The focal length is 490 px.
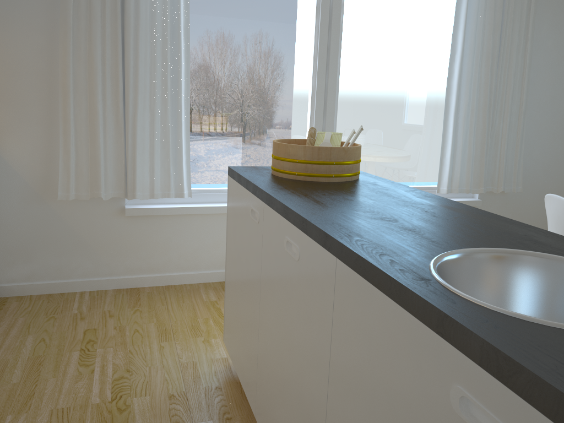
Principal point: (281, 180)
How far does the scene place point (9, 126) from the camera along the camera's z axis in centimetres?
283

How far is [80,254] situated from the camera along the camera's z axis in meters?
3.07

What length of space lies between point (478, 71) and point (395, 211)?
8.70ft

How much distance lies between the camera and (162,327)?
267 cm

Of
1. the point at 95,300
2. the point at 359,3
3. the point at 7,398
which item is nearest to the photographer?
the point at 7,398

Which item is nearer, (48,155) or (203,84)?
(48,155)

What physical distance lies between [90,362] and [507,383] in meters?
2.14

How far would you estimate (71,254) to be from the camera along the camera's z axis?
3.05 meters

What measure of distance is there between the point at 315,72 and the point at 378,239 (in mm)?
2486

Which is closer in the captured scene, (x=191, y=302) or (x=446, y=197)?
(x=191, y=302)

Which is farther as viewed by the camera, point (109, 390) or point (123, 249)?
point (123, 249)

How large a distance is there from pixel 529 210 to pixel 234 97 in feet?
8.84

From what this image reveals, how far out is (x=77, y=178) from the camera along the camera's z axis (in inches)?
115

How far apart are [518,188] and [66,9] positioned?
351 centimetres

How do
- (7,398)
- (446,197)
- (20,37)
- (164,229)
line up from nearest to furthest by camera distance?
(7,398) < (20,37) < (164,229) < (446,197)

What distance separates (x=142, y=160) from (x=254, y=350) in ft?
5.19

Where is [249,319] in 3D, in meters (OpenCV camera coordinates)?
(-0.12, 0.53, 1.86)

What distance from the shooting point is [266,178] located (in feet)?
6.33

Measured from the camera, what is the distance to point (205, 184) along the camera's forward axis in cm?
334

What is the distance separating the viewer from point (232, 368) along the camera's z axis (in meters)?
2.30

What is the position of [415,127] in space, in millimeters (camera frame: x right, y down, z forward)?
(1029, -412, 3772)

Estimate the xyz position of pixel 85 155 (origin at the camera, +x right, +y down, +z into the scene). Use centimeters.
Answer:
(-117, -15, 291)

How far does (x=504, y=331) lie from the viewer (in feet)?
2.22
